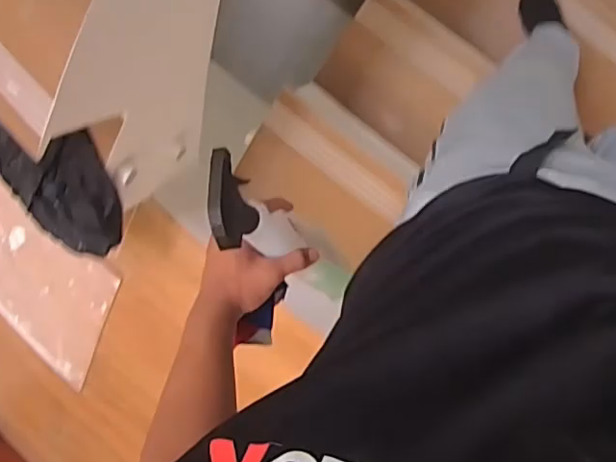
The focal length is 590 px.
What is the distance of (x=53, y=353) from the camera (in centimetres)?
146.7

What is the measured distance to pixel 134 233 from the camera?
1.174 meters

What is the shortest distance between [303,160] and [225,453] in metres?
0.905

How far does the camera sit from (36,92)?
0.653 metres

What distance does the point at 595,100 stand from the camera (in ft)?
3.884

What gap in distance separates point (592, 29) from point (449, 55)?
35.8 cm

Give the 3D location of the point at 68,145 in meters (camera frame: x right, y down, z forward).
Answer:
(-0.389, -0.118, 0.885)

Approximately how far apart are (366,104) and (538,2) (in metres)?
0.455

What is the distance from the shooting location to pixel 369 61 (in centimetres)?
121.0

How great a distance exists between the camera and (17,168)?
93.4cm

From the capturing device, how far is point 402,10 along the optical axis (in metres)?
1.232

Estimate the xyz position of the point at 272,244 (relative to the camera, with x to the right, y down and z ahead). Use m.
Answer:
(-0.038, 0.015, 0.618)

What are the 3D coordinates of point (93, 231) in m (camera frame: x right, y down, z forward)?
(-0.368, 0.011, 0.962)

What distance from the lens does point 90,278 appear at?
1.270 metres

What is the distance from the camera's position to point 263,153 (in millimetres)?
1140
